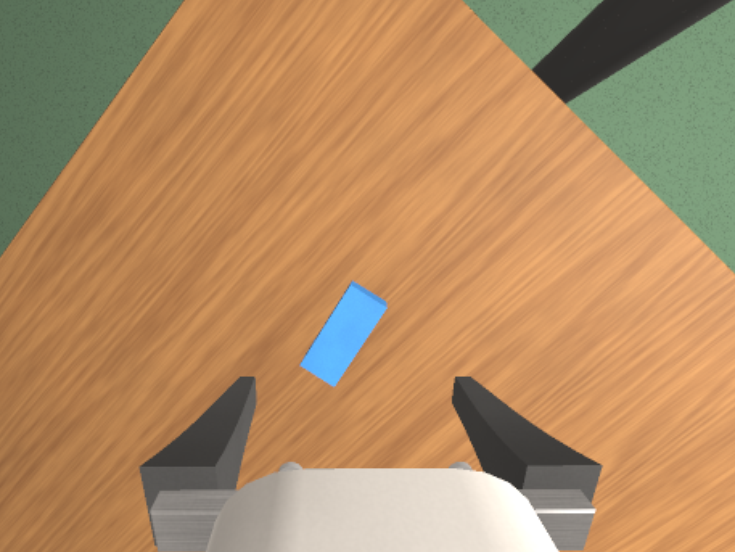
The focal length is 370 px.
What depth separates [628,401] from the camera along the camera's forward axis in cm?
21.6

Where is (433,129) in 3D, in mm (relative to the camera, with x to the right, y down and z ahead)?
(32, -76, 196)

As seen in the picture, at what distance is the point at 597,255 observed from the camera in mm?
205

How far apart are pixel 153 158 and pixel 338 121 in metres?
0.107

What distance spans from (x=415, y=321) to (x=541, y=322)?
0.066 meters

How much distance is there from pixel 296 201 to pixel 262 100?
0.185 feet

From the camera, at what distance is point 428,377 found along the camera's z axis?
21.5cm

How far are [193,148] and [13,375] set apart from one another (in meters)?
0.195

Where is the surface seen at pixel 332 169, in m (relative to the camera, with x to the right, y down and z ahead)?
(-0.021, -0.058, 0.199)

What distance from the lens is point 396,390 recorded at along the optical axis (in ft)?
0.710

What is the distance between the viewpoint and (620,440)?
0.719ft

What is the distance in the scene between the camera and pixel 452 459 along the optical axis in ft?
0.729

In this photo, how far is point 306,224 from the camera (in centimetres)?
20.3

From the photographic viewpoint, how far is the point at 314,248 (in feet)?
0.674

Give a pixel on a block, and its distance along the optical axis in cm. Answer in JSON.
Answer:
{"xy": [343, 333], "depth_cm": 19.6}
